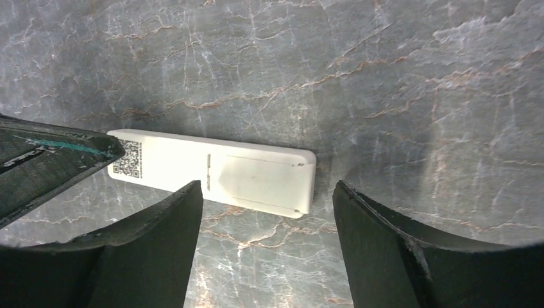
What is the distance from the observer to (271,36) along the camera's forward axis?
0.527 ft

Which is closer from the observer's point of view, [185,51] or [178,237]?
[178,237]

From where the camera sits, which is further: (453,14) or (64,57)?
(64,57)

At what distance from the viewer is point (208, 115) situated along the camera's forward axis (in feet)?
0.61

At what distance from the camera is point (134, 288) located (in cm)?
7.5

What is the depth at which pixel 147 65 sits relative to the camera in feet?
0.65

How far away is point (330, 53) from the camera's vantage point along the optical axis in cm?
15.0

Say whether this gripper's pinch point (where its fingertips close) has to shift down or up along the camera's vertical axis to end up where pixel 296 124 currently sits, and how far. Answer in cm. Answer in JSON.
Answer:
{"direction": "up", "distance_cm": 3.4}

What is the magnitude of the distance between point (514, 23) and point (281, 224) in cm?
15.2

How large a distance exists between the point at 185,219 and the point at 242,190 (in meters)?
0.05

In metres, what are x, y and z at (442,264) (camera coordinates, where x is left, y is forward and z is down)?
(-0.035, 0.055, 0.022)

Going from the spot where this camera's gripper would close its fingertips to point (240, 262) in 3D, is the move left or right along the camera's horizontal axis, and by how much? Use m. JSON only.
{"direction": "left", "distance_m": 0.020}

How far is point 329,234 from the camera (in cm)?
16.5

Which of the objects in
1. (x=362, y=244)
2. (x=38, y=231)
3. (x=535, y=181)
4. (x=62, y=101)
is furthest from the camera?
(x=38, y=231)

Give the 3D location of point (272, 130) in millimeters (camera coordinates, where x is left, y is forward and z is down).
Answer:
(-1, 169, -15)

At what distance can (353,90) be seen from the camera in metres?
0.15

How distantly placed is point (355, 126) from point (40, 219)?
0.32 metres

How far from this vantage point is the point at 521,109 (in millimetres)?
122

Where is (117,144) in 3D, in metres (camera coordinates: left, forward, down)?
(0.089, 0.160, -0.006)

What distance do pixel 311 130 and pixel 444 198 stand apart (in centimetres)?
7.7

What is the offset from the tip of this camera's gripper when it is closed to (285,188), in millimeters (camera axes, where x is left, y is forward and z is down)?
(-9, 1, 2)

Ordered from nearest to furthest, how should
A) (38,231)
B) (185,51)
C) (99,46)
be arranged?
(185,51), (99,46), (38,231)

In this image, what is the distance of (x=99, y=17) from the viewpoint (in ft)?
0.69

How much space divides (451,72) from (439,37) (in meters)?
0.02

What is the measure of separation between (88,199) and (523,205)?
30.6 cm

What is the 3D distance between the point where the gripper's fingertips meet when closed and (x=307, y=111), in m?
0.05

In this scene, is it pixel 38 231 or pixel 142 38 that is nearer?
pixel 142 38
